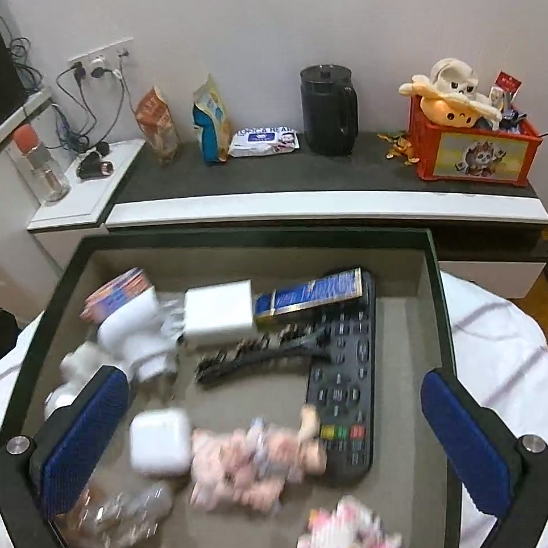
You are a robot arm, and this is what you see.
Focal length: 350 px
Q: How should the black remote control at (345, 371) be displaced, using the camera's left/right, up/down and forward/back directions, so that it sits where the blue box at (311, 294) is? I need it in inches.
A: 0.8 inches left, 1.9 inches up, 1.0 inches forward
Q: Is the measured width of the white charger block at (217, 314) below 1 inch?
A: no
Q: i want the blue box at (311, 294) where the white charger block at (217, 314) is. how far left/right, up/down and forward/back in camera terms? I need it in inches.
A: 2.6 inches left, 0.6 inches down, 0.2 inches forward
